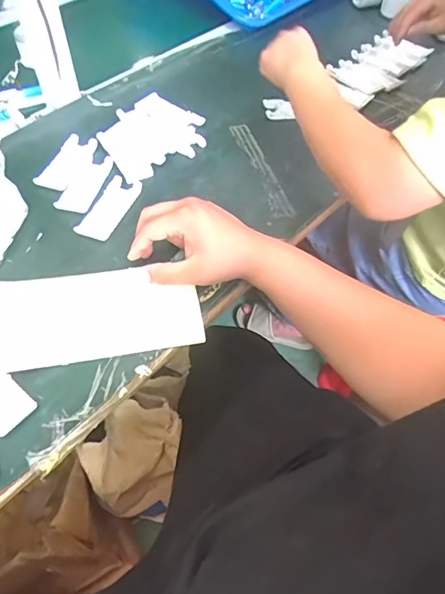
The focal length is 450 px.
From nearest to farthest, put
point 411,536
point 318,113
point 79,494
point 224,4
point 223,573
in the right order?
point 411,536 → point 223,573 → point 318,113 → point 79,494 → point 224,4

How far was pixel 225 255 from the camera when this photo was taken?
461 mm

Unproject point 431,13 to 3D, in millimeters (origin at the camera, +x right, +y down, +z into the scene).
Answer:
(313, -424, 670)

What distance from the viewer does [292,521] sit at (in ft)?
1.151

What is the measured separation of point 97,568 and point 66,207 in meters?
0.516

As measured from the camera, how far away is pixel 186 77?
0.727m

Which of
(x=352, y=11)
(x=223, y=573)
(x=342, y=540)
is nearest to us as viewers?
(x=342, y=540)

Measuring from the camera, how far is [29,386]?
428mm

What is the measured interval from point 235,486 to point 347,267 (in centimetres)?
59.9

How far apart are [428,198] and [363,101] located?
34.7cm

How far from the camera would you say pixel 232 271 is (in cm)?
46.7

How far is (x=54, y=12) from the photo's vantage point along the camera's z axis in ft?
1.868

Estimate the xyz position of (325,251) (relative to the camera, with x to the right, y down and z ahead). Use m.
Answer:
(0.225, -0.099, 0.976)

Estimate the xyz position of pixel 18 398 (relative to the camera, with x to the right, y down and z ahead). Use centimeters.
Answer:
(-19.1, 9.4, 41.9)

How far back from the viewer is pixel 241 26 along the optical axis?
0.848 meters

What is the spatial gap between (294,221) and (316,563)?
380 millimetres

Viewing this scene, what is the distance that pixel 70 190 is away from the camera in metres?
0.577

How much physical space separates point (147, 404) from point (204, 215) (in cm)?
28.2

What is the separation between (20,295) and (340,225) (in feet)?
2.157

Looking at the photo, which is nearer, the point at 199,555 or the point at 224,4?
the point at 199,555

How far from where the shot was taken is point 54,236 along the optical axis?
545 millimetres

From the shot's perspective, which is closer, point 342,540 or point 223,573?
point 342,540

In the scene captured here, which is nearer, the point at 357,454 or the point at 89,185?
the point at 357,454
